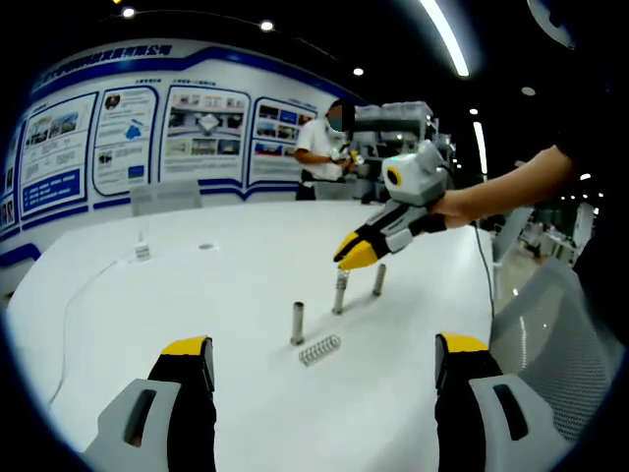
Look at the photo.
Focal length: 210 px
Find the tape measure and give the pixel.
I can't find the tape measure in this picture.
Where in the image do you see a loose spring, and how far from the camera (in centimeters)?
[319, 349], 22.0 centimetres
